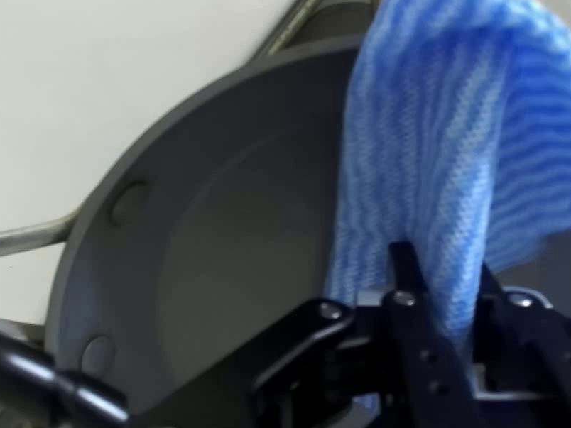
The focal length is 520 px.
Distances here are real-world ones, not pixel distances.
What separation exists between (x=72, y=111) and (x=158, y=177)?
0.231 ft

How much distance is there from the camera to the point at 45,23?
7.97 inches

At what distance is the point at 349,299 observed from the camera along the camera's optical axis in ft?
0.584

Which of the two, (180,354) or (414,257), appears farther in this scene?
(180,354)

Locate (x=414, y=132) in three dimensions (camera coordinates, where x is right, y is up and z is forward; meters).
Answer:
(0.037, 0.024, 0.148)

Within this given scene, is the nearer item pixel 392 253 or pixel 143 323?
pixel 392 253

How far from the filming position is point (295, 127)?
17.7 centimetres

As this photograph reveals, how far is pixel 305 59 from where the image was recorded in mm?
147

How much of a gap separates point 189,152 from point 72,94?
0.075 meters

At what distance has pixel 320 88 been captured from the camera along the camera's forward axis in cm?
16.0

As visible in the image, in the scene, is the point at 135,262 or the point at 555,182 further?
the point at 135,262

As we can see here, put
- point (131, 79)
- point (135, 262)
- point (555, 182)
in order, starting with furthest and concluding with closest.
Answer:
point (131, 79) > point (135, 262) > point (555, 182)

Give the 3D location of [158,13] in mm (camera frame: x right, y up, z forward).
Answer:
(-48, 76, 205)

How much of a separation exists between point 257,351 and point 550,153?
9.9cm

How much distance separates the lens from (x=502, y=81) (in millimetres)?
132

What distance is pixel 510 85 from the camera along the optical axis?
133mm

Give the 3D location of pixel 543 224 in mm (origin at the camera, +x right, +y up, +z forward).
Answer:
(79, -3, 152)

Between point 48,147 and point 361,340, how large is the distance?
15.9 cm

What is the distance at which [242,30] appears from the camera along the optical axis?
210 millimetres

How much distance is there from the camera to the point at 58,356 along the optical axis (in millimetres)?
164

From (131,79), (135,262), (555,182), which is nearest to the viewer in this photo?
(555,182)

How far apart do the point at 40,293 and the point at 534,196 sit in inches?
8.07

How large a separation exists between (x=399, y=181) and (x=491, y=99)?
0.121 ft
